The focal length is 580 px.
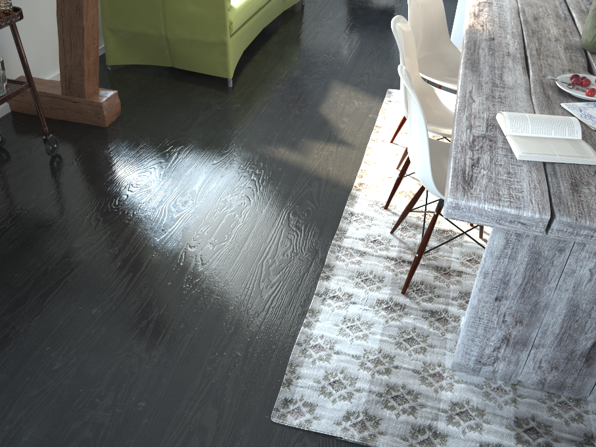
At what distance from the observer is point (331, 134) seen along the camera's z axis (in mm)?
3298

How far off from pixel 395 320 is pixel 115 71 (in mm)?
2764

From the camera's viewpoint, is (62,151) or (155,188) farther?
(62,151)

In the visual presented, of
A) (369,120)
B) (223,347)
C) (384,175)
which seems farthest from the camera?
(369,120)

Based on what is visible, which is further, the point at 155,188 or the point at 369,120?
the point at 369,120

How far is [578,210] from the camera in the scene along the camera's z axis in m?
1.33

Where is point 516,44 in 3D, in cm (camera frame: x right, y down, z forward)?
(84, -69, 227)

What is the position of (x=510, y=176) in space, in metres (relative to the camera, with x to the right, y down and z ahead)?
(0.52, -0.11, 1.44)

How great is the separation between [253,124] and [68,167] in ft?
3.44

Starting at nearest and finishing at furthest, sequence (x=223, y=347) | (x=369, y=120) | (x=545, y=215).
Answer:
(x=545, y=215), (x=223, y=347), (x=369, y=120)

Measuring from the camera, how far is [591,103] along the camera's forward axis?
1806mm

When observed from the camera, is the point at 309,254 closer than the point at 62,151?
Yes

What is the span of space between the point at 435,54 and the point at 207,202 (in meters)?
1.49

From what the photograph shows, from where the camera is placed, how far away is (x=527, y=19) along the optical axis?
255cm

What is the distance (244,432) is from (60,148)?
198 centimetres

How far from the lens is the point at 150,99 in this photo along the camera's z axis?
140 inches

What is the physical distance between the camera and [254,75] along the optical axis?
395 cm

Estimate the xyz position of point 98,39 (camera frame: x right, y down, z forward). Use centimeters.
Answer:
(-107, -99, 311)

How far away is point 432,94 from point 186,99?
1.58m

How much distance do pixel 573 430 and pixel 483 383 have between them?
28 cm

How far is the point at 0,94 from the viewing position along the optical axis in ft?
8.41

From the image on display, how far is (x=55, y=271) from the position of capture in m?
2.24

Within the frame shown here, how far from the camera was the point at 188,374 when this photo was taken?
187 centimetres
